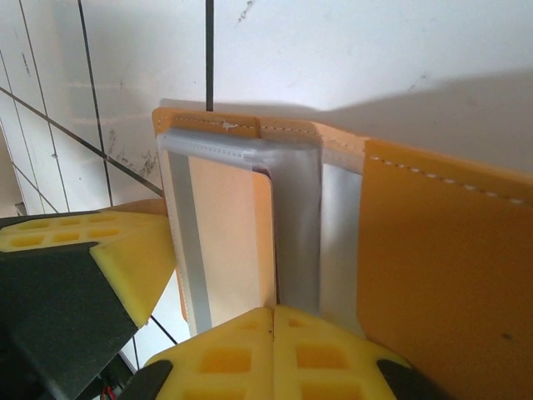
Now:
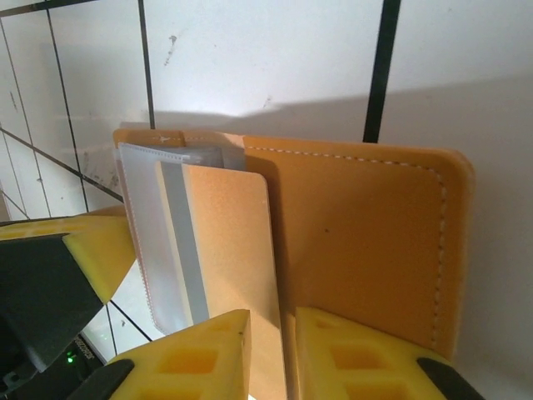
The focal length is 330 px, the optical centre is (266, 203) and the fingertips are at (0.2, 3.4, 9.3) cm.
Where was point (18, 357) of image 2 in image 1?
[37, 386]
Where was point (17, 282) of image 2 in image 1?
[34, 301]
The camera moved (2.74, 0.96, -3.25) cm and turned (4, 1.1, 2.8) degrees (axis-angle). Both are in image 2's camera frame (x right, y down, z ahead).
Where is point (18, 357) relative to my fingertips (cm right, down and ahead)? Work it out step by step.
In image 1: (37, 386)
Lens distortion: small
Without the rotation = (37, 386) rotated by (-4, -1.1, -2.8) degrees = (27, 432)
Shift in y = 432 − 357 = 75 px
Pixels from centre = 432 − 203 = 229 px
Depth = (focal length × move down − pixels from centre × move ahead) / shift = (330 × 0.96 − 229 × (-3.25)) / 75 = (316.8 − (-744.25)) / 75 = 1061.05 / 75 = 14.1 cm
Right of the camera ≈ -10.7 cm
Down from the camera ≈ 6.7 cm
From the fingertips = (right, down, depth) − fingertips = (-10.7, 6.7, 14.1) − (0.2, 3.4, 9.3) = (-10.9, 3.3, 4.8) cm
Between the fingers? no
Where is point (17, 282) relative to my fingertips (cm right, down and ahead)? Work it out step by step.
In image 1: (34, 301)
Lens distortion: small
Without the rotation = (34, 301) rotated by (-4, -1.1, -2.8) degrees = (24, 340)
Shift in y = 340 − 282 = 58 px
Pixels from centre = 340 − 203 = 137 px
Depth = (focal length × move down − pixels from centre × move ahead) / shift = (330 × 0.96 − 137 × (-3.25)) / 58 = (316.8 − (-445.25)) / 58 = 762.05 / 58 = 13.1 cm
Right of the camera = (x − centre x) × depth / focal length = (17 − 266) × 13.1 / 330 = -9.9 cm
Down from the camera = (y − centre y) × depth / focal length = (282 − 203) × 13.1 / 330 = 3.1 cm
From the fingertips = (right, down, depth) − fingertips = (-9.9, 3.1, 13.1) − (0.2, 3.4, 9.3) = (-10.1, -0.3, 3.8) cm
Between the fingers? no
